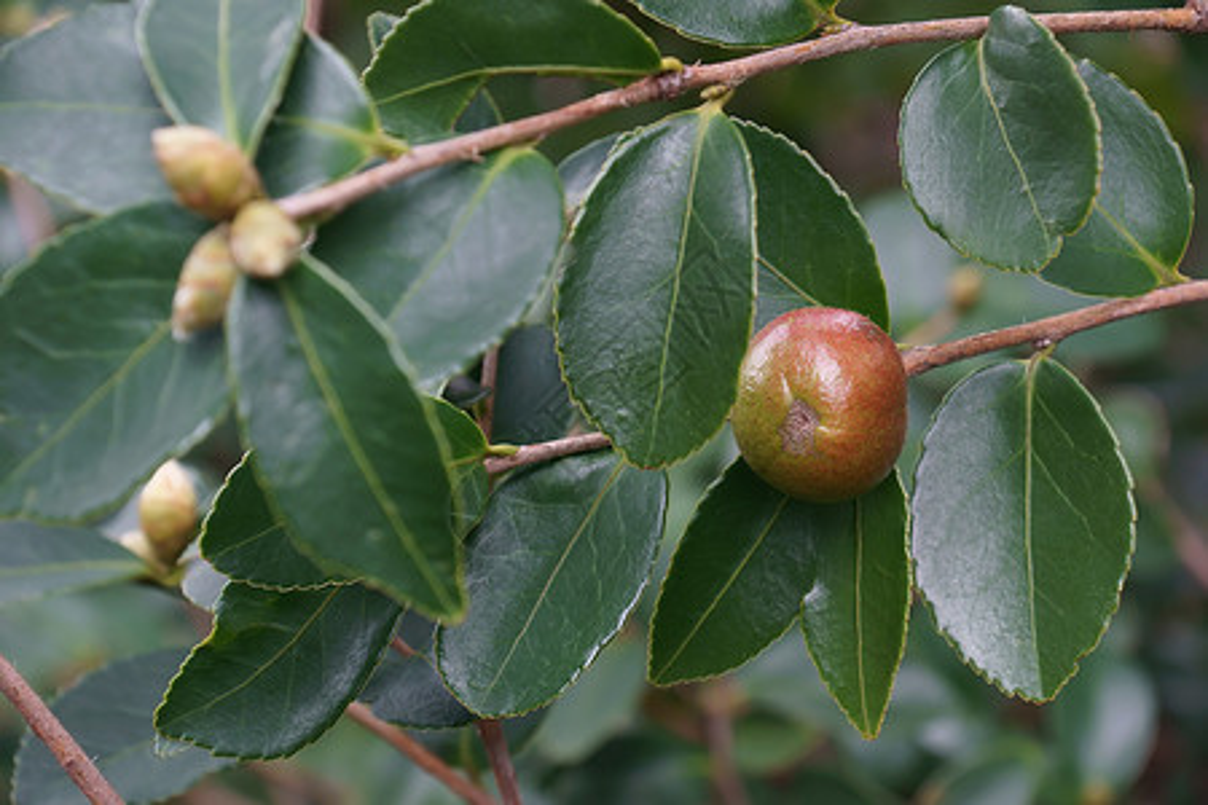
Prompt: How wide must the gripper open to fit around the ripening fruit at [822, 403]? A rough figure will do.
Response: About 3 cm across.

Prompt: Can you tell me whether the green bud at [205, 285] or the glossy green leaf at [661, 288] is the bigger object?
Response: bigger is the glossy green leaf

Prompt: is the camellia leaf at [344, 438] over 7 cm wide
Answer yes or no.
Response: no

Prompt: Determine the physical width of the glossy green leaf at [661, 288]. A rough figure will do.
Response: Looks like 3 cm.

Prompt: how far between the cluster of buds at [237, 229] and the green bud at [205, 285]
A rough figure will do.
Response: 1 cm or so.

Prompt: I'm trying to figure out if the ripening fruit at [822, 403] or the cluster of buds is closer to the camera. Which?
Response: Should be the cluster of buds.

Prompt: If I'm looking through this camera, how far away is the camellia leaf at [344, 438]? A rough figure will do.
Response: It's roughly 34 cm from the lens.

